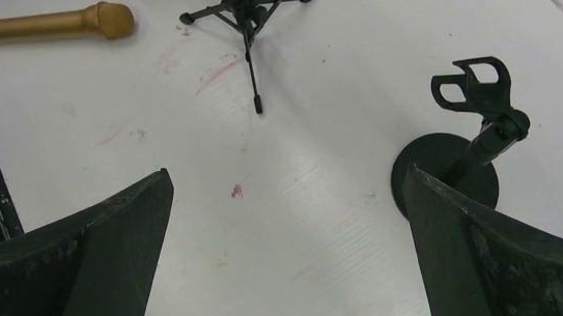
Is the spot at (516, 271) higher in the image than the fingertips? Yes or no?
No.
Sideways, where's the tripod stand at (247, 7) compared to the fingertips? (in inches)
2.2in left.
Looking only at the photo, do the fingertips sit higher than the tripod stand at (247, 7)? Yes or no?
No.
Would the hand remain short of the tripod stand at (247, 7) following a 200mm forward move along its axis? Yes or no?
Yes.
